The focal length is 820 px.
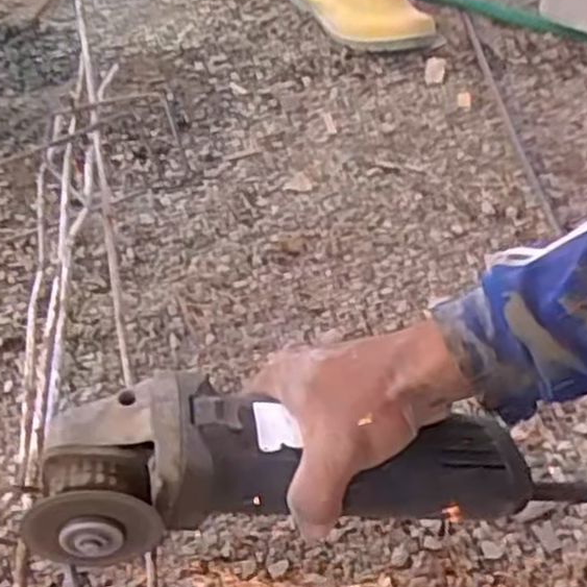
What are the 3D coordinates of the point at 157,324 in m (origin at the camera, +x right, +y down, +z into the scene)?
(-0.115, 0.027, 0.689)

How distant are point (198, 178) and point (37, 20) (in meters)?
0.391

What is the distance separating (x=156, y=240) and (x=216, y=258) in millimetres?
63

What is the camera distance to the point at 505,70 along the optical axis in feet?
3.669

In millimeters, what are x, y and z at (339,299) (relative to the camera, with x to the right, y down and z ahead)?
(40, 6, 741)

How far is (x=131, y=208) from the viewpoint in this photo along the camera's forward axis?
814 mm

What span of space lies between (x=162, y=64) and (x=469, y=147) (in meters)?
0.392

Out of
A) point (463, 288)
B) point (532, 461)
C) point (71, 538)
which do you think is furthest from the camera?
point (463, 288)

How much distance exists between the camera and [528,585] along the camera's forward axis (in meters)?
0.545

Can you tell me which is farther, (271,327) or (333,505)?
(271,327)

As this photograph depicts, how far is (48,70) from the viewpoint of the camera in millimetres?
993

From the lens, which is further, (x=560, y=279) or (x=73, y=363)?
(x=73, y=363)

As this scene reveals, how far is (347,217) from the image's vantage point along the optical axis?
0.837 meters

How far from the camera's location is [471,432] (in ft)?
1.510

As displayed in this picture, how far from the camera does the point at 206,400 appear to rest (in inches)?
16.35

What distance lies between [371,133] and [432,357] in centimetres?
59.3

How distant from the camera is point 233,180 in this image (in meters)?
0.865

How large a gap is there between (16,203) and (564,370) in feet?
1.875

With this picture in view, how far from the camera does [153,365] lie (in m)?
0.660

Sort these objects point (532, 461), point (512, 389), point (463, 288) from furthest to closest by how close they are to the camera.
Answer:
point (463, 288) → point (532, 461) → point (512, 389)

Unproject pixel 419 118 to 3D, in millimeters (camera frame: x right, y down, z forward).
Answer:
(146, -206, 1010)

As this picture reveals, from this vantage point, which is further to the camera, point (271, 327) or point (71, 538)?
point (271, 327)

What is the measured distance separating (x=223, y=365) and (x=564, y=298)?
330mm
